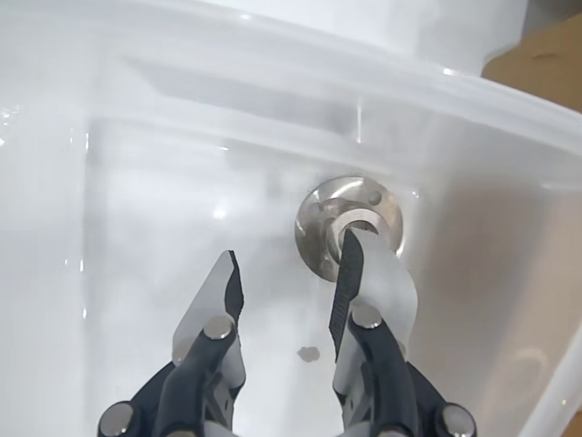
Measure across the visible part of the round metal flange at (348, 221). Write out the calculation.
Physical size ≈ 5.8 cm
Edges: (298, 247), (394, 198)
Size in pixels = √((394 − 298)² + (247 − 198)²) = 108 px
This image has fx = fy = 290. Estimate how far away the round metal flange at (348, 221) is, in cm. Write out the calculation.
Depth = focal length × physical size ÷ size in pixels = 290 × 5.8 ÷ 108 = 15.6 cm
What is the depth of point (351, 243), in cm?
11.1
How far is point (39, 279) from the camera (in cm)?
16.2
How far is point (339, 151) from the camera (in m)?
0.153
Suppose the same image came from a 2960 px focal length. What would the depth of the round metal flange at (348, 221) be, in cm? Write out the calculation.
Depth = focal length × physical size ÷ size in pixels = 2960 × 5.8 ÷ 108 = 159.0 cm
